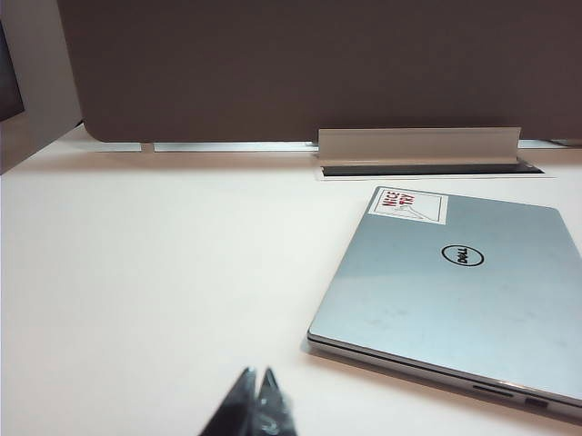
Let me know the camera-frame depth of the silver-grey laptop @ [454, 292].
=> 36.9 cm.
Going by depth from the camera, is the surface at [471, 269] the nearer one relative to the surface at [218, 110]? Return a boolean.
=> True
